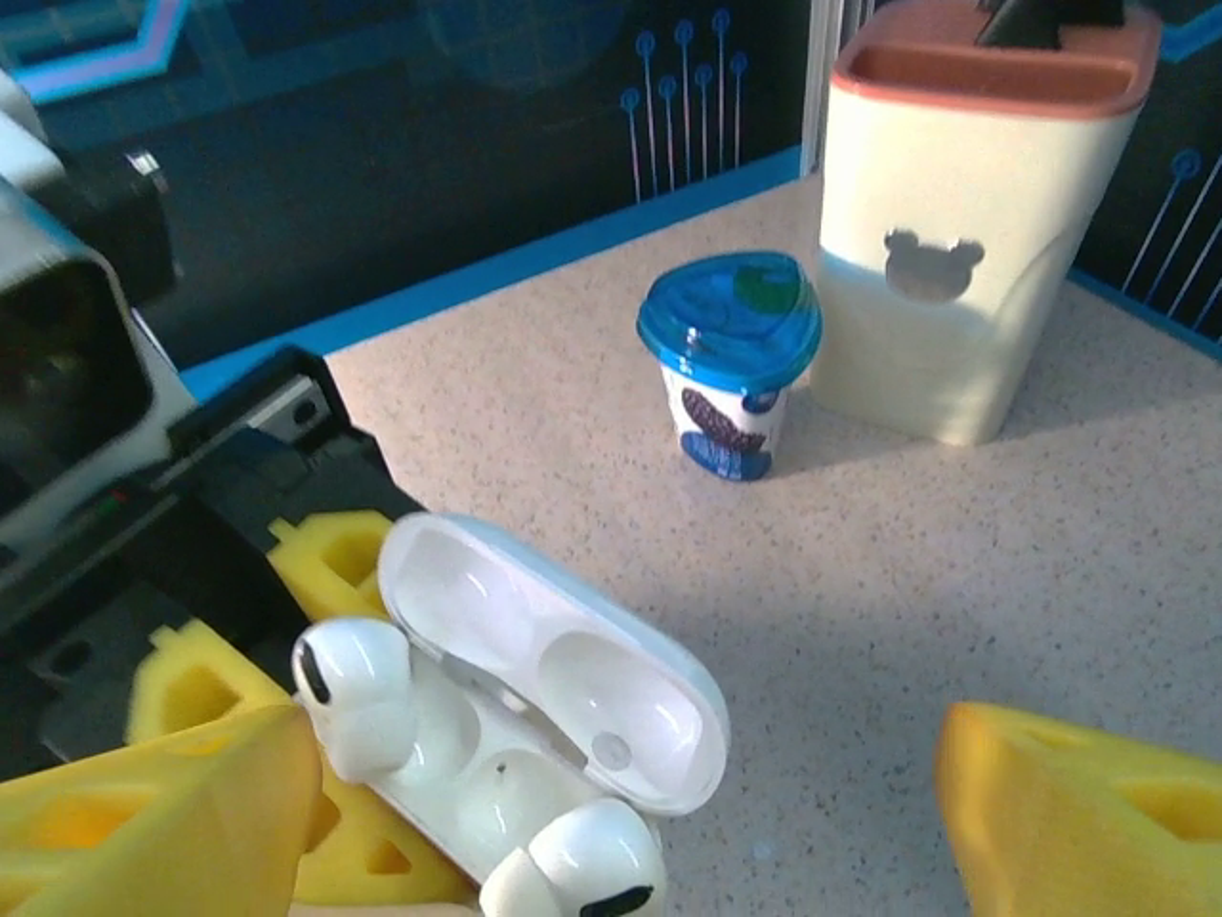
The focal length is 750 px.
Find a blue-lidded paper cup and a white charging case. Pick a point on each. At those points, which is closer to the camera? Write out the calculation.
Blue-lidded paper cup: at (732, 323), depth ≈ 38.1 cm
White charging case: at (558, 702), depth ≈ 10.5 cm
Depths: 10.5 < 38.1
Answer: white charging case
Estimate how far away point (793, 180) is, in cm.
72.0
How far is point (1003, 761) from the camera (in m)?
0.08
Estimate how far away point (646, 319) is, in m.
0.40
